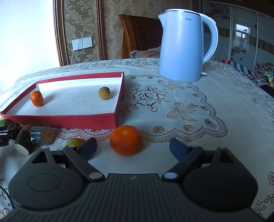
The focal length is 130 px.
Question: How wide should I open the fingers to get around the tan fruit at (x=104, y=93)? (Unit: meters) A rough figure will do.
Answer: It's about 0.03 m across.

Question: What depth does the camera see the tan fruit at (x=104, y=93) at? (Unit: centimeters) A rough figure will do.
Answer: Its depth is about 27 cm.

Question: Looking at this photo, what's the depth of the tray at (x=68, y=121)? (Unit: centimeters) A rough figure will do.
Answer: Approximately 20 cm.

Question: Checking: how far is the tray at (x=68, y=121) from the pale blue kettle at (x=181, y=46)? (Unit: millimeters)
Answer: The distance is about 351 mm.

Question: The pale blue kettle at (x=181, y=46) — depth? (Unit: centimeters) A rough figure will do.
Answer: 33 cm or so.

